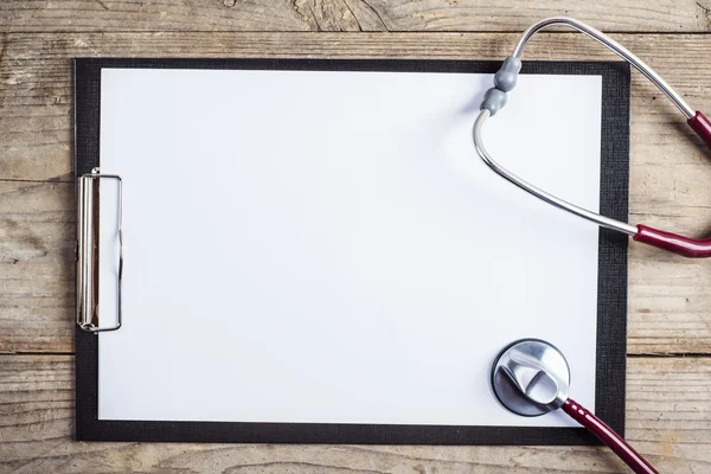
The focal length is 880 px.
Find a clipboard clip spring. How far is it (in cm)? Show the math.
Pixel: (93, 251)
Endpoints: (93, 332), (95, 168)
Size in pixels = sqrt((95 - 93)^2 + (332 - 168)^2) = 164 px
True size ≈ 9.7 cm
Depth = focal length * true size / size in pixels = 880 * 9.7 / 164 = 52.0 cm
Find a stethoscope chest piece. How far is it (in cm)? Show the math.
Pixel: (531, 377)
Endpoints: (492, 366), (568, 389)
Size in pixels = sqrt((568 - 492)^2 + (389 - 366)^2) = 79 px
True size ≈ 4.6 cm
Depth = focal length * true size / size in pixels = 880 * 4.6 / 79 = 51.2 cm
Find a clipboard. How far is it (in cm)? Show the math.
Pixel: (350, 428)
Endpoints: (79, 276), (625, 267)
Size in pixels = sqrt((625 - 79)^2 + (276 - 267)^2) = 546 px
True size ≈ 32.3 cm
Depth = focal length * true size / size in pixels = 880 * 32.3 / 546 = 52.1 cm
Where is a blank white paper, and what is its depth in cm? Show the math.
Pixel: (340, 243)
Endpoints: (102, 257), (596, 232)
Size in pixels = sqrt((596 - 102)^2 + (257 - 232)^2) = 495 px
True size ≈ 29.2 cm
Depth = focal length * true size / size in pixels = 880 * 29.2 / 495 = 51.9 cm
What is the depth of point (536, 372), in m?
0.51
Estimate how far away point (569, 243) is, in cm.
52.0
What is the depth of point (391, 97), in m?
0.52
